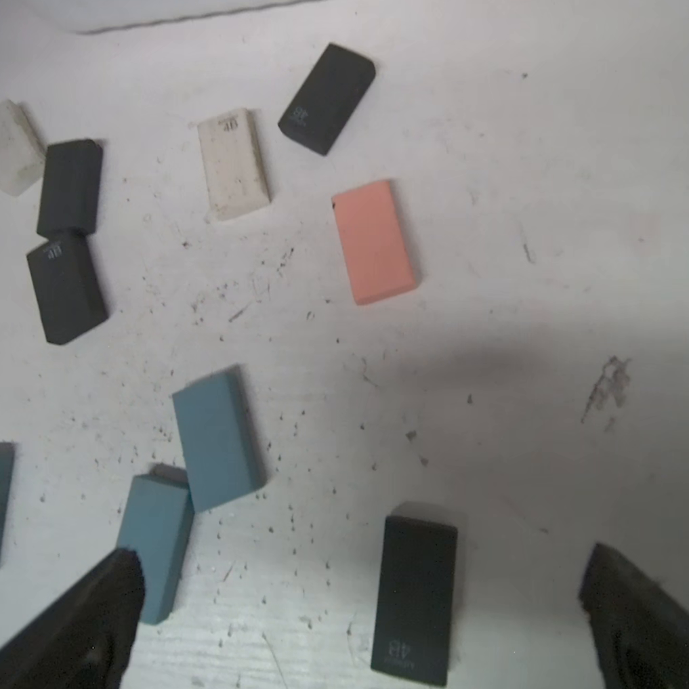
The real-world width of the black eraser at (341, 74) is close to 26 millimeters.
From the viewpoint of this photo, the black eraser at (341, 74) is 206 millimeters away.
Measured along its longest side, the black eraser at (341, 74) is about 47 millimeters.
